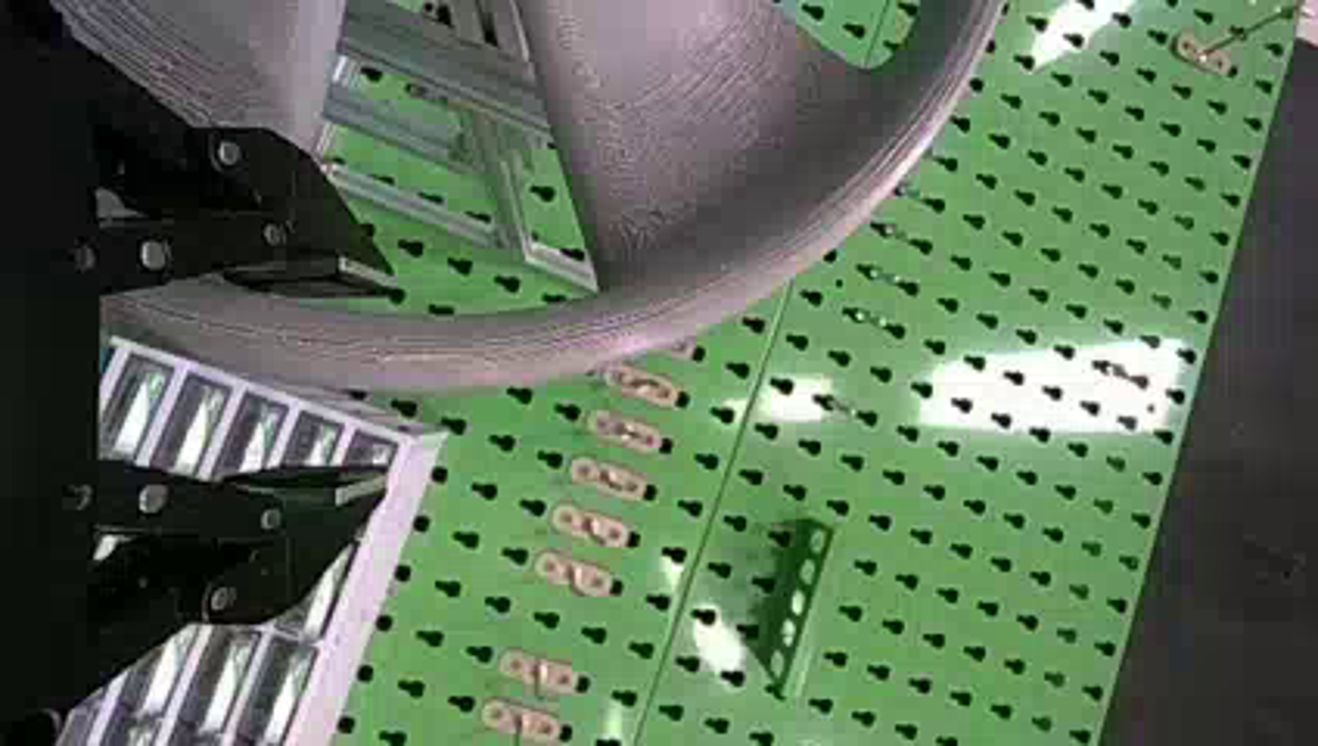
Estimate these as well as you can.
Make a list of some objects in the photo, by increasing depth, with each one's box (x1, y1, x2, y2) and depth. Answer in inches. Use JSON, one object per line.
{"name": "green metal bracket", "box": [749, 519, 836, 699], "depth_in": 25.2}
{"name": "beige metal connector plate", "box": [569, 457, 650, 500], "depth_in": 26.6}

